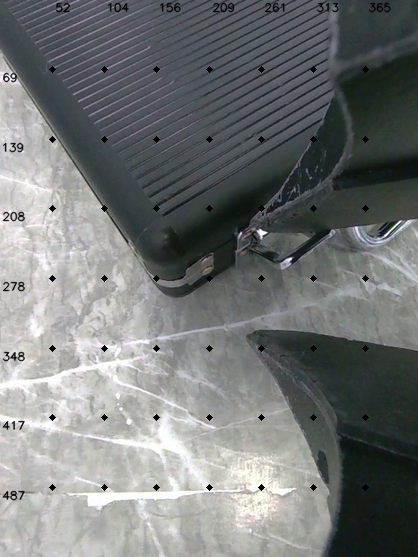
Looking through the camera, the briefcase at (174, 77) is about 16.4 centimetres away.
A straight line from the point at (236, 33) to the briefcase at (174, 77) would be 3.9 centimetres long.
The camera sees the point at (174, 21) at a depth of 17.6 centimetres.
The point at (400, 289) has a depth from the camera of 19.6 centimetres.
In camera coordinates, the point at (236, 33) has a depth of 17.2 centimetres.
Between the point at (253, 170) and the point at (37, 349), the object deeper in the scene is the point at (37, 349).
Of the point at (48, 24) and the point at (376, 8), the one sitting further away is the point at (48, 24).
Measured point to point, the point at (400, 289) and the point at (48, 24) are 22.2 centimetres apart.
